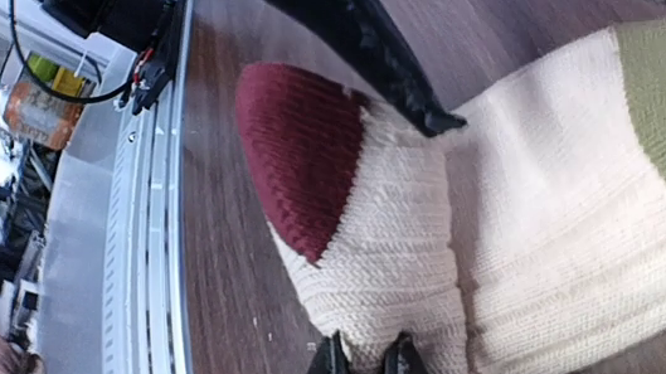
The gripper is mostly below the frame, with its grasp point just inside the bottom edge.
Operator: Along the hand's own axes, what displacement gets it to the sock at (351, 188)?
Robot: left: 4 mm, up: 39 mm, forward: 15 mm
